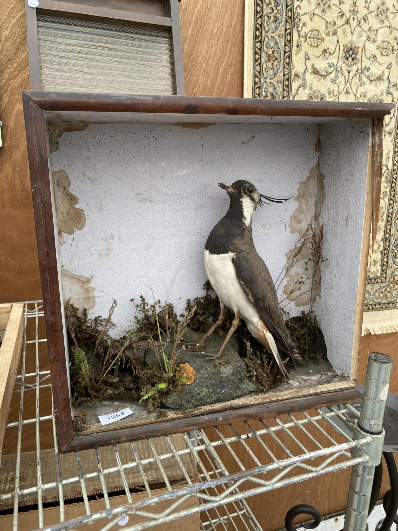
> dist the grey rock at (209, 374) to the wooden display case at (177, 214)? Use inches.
8.5
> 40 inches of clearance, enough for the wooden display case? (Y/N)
Y
